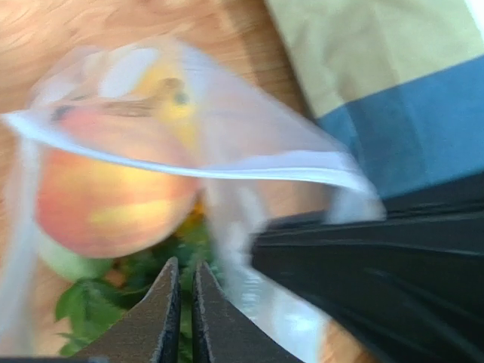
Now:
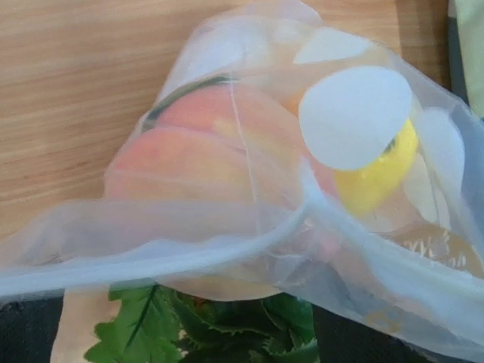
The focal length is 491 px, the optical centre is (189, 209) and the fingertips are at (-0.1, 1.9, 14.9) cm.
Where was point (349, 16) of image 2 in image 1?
[204, 54]
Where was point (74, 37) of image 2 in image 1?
out of view
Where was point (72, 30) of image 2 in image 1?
out of view
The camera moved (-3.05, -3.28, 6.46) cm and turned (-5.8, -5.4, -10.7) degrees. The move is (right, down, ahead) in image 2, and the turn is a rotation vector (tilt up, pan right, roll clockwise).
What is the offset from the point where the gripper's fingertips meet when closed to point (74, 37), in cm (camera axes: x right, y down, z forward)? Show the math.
In image 1: out of view, so can't triangulate
Depth by eye ≈ 24.4 cm
Right of the camera = (x − centre x) × depth / focal length = (74 − 189) × 24.4 / 491 = -5.7 cm
Down from the camera = (y − centre y) × depth / focal length = (37 − 209) × 24.4 / 491 = -8.5 cm
Offset = (right, down, depth) − fingertips = (-5.7, -8.5, 24.4) − (-0.1, 1.9, 14.9) = (-5.6, -10.4, 9.5) cm
If I closed now, would that point be between the fingertips? no
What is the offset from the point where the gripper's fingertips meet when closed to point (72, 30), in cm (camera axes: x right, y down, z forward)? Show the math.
In image 1: out of view, so can't triangulate
Depth by eye ≈ 24.3 cm
Right of the camera = (x − centre x) × depth / focal length = (72 − 189) × 24.3 / 491 = -5.8 cm
Down from the camera = (y − centre y) × depth / focal length = (30 − 209) × 24.3 / 491 = -8.9 cm
Offset = (right, down, depth) − fingertips = (-5.8, -8.9, 24.3) − (-0.1, 1.9, 14.9) = (-5.7, -10.8, 9.4) cm
If I closed now, would that point be between the fingertips? no
